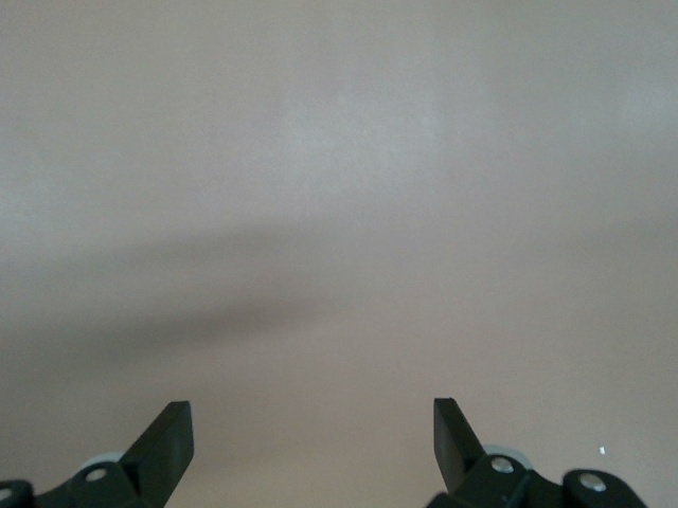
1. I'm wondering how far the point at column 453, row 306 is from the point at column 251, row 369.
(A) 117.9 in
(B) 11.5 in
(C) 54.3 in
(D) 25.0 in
B
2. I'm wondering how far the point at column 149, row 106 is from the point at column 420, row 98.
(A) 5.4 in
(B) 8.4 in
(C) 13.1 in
C
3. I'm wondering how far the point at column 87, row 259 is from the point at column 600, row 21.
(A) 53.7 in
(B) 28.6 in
B
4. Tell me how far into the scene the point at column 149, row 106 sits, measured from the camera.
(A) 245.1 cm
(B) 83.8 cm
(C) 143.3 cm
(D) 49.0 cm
D
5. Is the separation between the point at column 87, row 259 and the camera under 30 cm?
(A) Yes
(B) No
B
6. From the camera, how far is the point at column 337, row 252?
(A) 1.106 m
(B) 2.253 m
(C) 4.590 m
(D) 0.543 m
D
